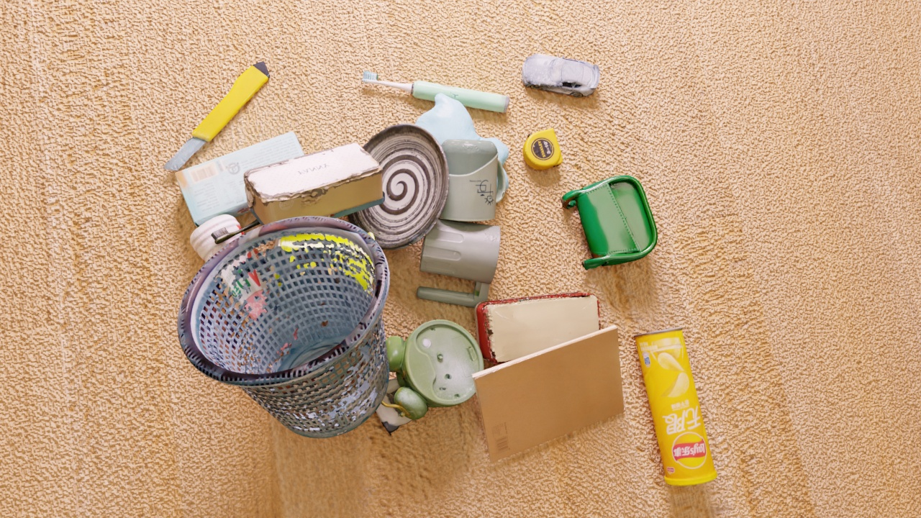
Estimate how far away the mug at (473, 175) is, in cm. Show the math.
Opposite edges: (469, 139), (469, 221)
Actual size across the view ≈ 11.5 cm
Size in the image = 221 − 139 = 82 px
Focal length ≈ 660 px
Distance from the camera = focal length × actual size / size in the image = 660 × 11.5 / 82 = 92.6 cm
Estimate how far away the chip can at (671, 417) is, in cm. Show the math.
Opposite edges: (659, 331), (692, 485)
Actual size across the view ≈ 22.4 cm
Size in the image = √((692 − 659)² + (485 − 331)²) = 157 px
Distance from the camera = focal length × actual size / size in the image = 660 × 22.4 / 157 = 94.2 cm
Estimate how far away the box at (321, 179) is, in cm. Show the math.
Opposite edges: (248, 204), (382, 169)
Actual size across the view ≈ 18.2 cm
Size in the image = √((382 − 248)² + (204 − 169)²) = 138 px
Distance from the camera = focal length × actual size / size in the image = 660 × 18.2 / 138 = 87.0 cm
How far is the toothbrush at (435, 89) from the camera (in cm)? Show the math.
Opposite edges: (362, 80), (508, 105)
Actual size across the view ≈ 22.2 cm
Size in the image = √((508 − 362)² + (105 − 80)²) = 148 px
Distance from the camera = focal length × actual size / size in the image = 660 × 22.2 / 148 = 99.0 cm
